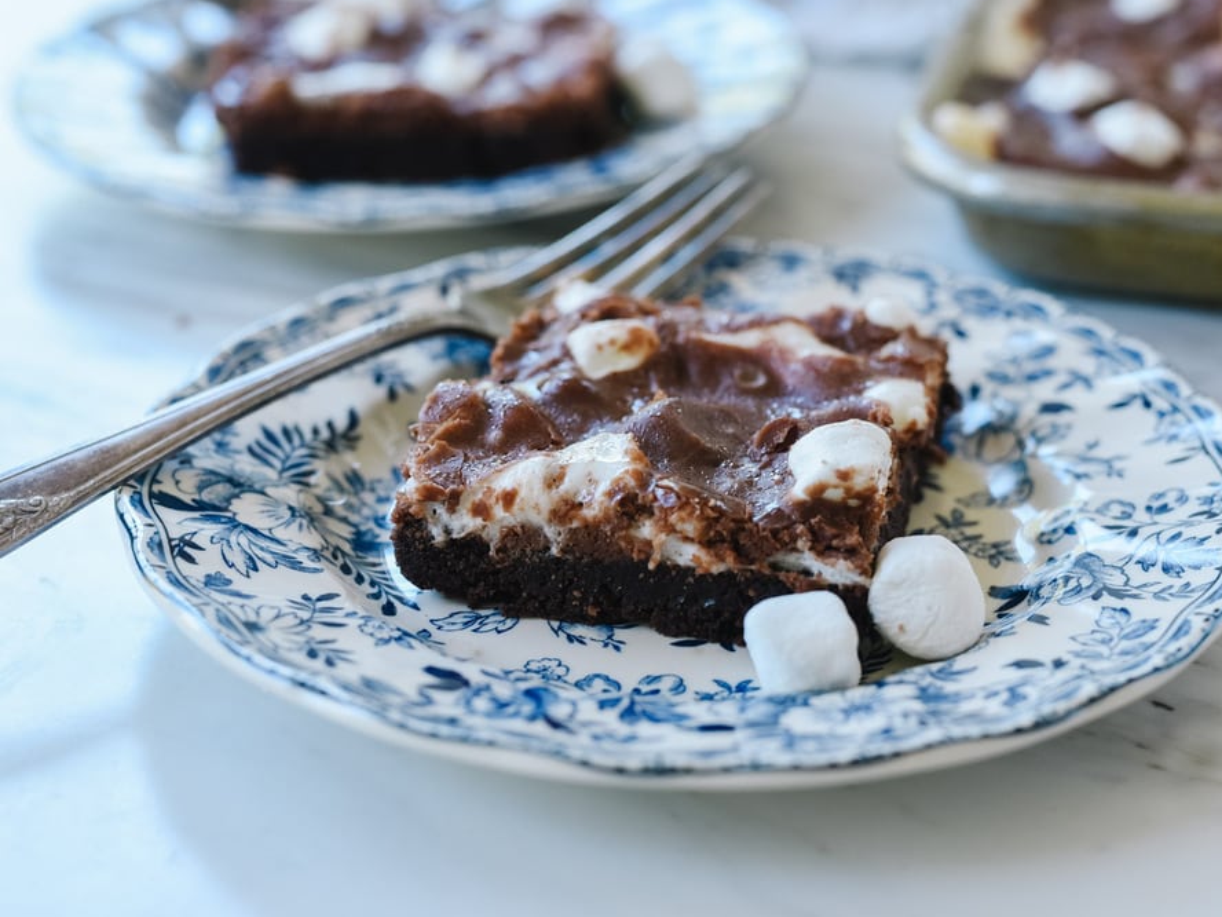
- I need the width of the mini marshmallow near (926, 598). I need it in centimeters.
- 1.4 centimeters
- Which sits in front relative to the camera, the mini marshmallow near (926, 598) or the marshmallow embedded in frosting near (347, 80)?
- the mini marshmallow
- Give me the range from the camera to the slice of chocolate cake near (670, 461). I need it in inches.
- 11.6 inches
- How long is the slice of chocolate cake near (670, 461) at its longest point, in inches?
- 3.0 inches
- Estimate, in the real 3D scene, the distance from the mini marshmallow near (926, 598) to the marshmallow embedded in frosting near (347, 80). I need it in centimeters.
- 21.0 centimeters
